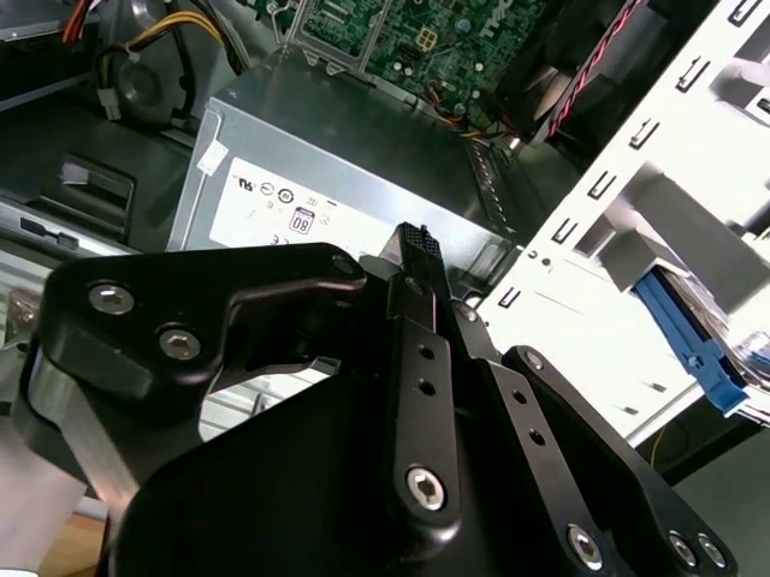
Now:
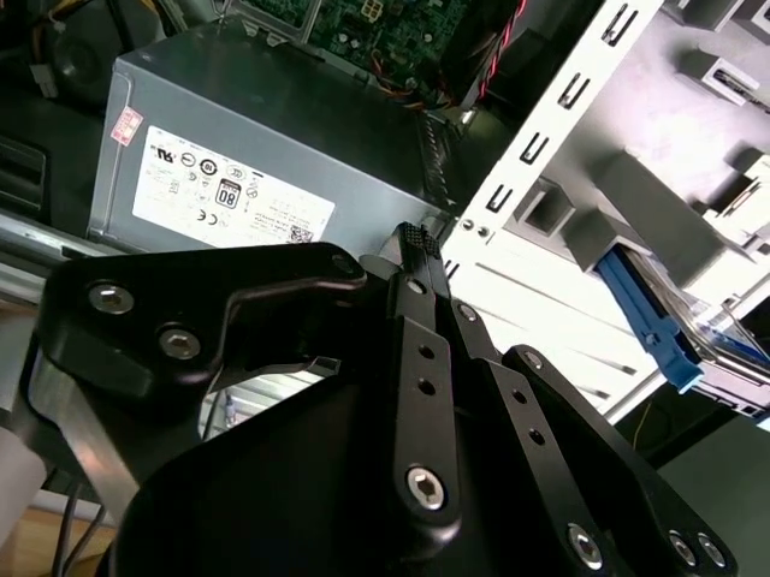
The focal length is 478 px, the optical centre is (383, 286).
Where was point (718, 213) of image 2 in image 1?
[756, 236]
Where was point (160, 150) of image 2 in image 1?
[241, 180]
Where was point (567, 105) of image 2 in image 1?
[636, 146]
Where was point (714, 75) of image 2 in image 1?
[757, 103]
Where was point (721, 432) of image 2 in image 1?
[740, 447]
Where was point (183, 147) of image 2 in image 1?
[263, 177]
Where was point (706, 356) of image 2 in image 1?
[751, 380]
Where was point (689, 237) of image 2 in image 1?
[736, 264]
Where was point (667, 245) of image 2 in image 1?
[709, 270]
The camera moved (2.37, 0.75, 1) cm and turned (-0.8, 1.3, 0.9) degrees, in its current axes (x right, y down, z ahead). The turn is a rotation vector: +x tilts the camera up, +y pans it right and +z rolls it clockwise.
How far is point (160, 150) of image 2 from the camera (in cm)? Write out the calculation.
In image 1: (241, 180)
Lens distortion: small
Without the rotation = (241, 180) rotated by (0.8, -1.3, -0.9) degrees = (227, 175)
Parallax in x = 227 - 160 = 67 px
Pixels from centre = 227 - 383 = -156 px
Depth = (focal length · move right - pixels from centre · move ahead) / parallax = (478 · 2.37 - (-156) · 1) / 67 = (1132.86 - (-156)) / 67 = 1288.86 / 67 = 19.2 cm
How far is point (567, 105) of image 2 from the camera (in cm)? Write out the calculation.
In image 1: (636, 146)
Lens distortion: small
Without the rotation = (636, 146) rotated by (0.8, -1.3, -0.9) degrees = (621, 137)
Parallax in x = 621 - 567 = 54 px
Pixels from centre = 621 - 383 = 238 px
Depth = (focal length · move right - pixels from centre · move ahead) / parallax = (478 · 2.37 - 238 · 1) / 54 = (1132.86 - 238) / 54 = 894.86 / 54 = 16.6 cm
